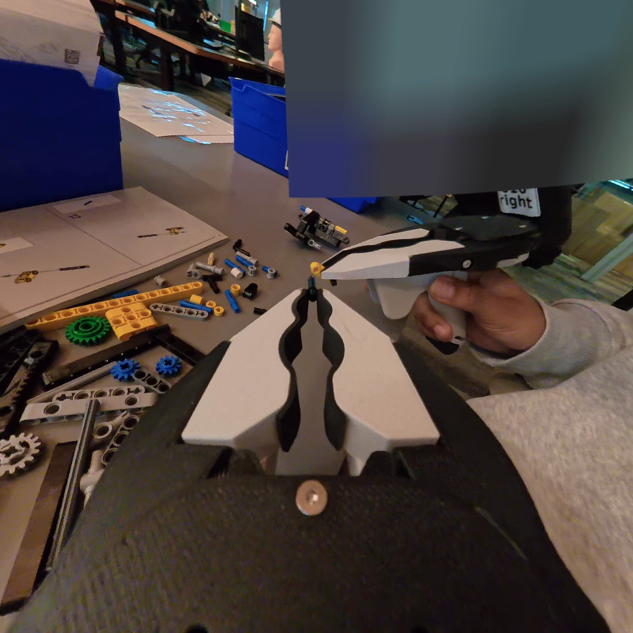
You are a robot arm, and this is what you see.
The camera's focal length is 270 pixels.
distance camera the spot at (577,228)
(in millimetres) About 3428 mm from the camera.
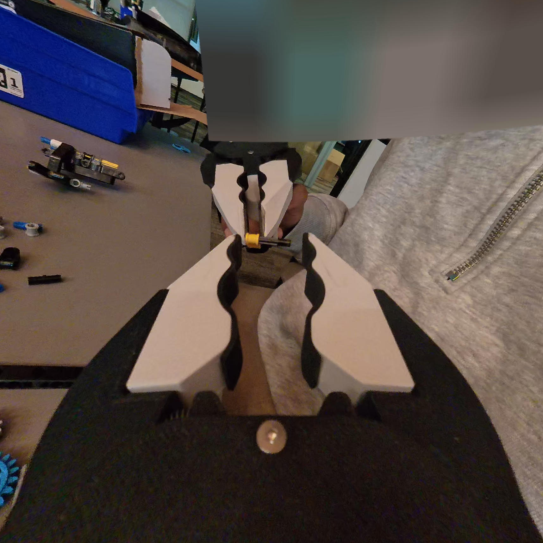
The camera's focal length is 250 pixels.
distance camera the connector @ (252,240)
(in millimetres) About 154 mm from the camera.
